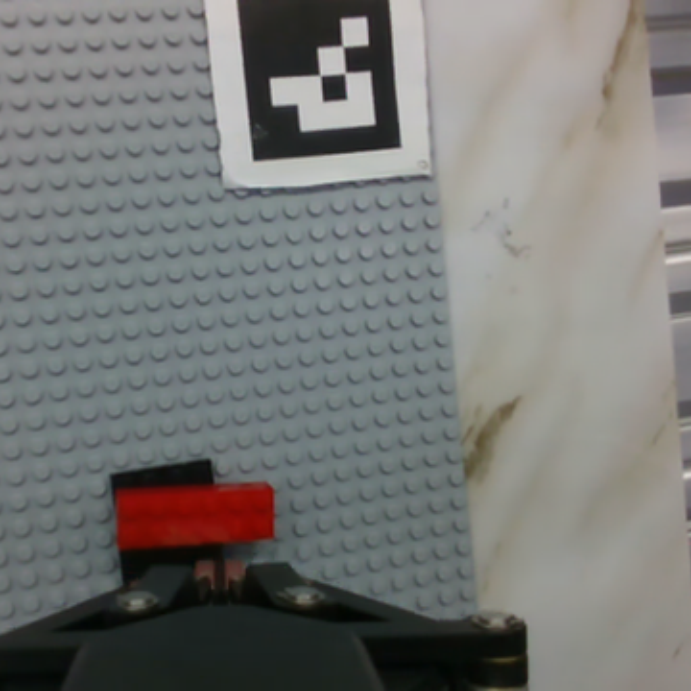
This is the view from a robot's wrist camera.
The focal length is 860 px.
If x-coordinates increased from the right edge toward the left edge, would the red block at (198,515) have a higher x-coordinate than the black-and-white corner marker at (317,60)?
yes
Setting something down next to the black-and-white corner marker at (317,60) but not between the black-and-white corner marker at (317,60) and the red block at (198,515), which side of the black-and-white corner marker at (317,60) should it go, right or left?
right
